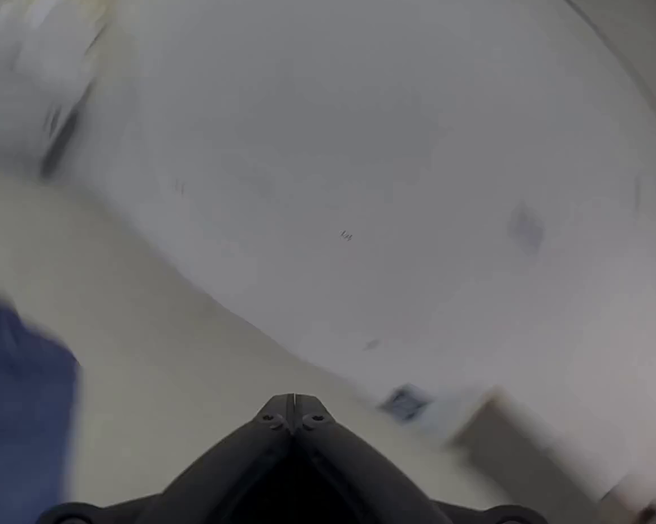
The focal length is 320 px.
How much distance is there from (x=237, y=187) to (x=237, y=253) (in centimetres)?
25.2

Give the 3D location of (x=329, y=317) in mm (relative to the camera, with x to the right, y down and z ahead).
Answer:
(7, 214, 1222)

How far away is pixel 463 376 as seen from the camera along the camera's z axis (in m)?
1.31

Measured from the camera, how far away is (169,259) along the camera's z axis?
113.3cm

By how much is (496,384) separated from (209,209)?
1491mm

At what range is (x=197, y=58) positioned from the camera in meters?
1.10

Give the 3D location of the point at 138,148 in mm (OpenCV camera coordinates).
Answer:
(-761, -466, 1099)

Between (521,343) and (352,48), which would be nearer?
(352,48)

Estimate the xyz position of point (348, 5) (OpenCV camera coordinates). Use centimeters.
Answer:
(12.4, -114.8, 114.2)

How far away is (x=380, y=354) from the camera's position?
1.25 metres

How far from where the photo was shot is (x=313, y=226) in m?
1.19

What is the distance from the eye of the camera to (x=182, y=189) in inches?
44.51

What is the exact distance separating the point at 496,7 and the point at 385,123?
3.449ft

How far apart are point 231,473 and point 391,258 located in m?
1.20

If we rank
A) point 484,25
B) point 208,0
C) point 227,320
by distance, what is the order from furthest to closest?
point 484,25 → point 208,0 → point 227,320

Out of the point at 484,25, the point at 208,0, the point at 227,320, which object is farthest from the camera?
the point at 484,25

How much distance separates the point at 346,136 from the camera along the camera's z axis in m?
1.18

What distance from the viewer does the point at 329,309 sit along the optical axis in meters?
1.22

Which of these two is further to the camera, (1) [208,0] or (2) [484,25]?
(2) [484,25]

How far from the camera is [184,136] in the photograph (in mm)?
1117

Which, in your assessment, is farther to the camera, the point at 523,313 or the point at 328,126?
the point at 523,313

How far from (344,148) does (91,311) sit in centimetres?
101.4

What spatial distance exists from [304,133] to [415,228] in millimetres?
568
